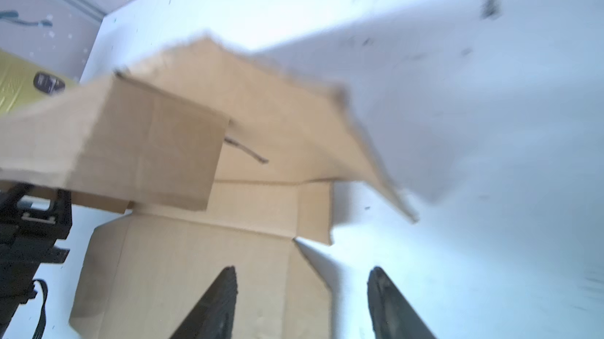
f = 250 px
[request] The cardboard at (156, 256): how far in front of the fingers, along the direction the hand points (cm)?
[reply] ~14.2 cm
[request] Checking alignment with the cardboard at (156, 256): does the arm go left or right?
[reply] left
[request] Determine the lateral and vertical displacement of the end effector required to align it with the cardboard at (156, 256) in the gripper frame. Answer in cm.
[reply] left: 17.1 cm, then down: 16.2 cm
